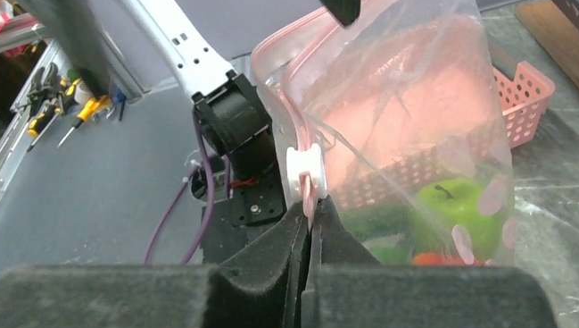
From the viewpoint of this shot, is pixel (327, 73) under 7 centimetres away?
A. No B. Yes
A
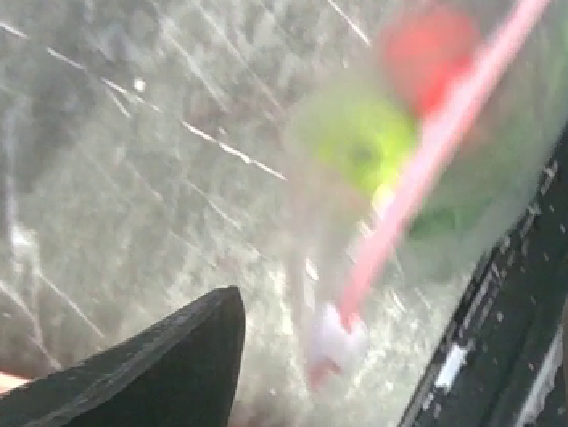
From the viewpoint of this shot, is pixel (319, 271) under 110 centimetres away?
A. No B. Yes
B
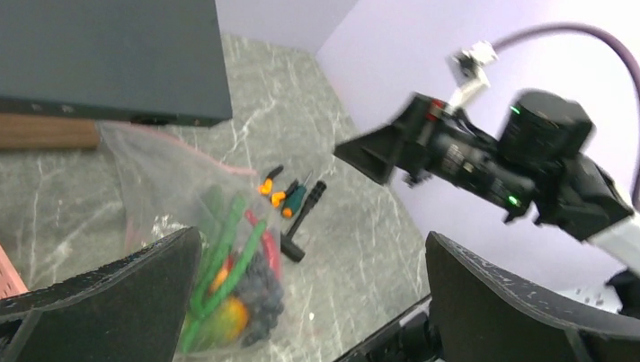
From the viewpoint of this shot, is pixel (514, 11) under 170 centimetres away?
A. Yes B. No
A
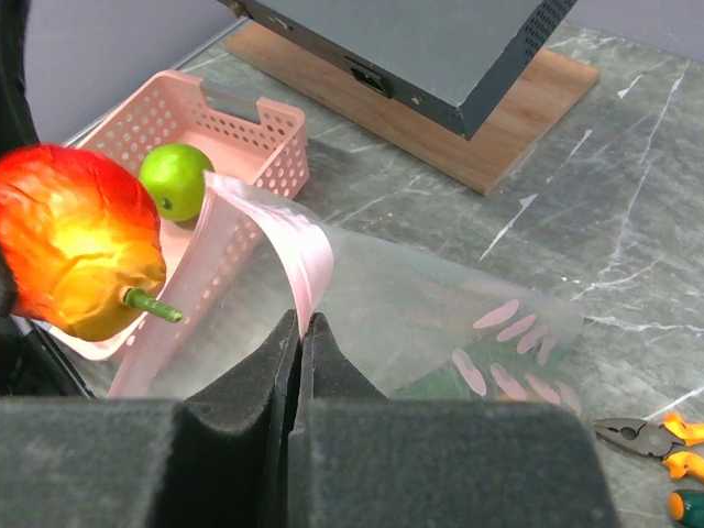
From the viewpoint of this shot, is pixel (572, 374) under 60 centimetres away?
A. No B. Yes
B
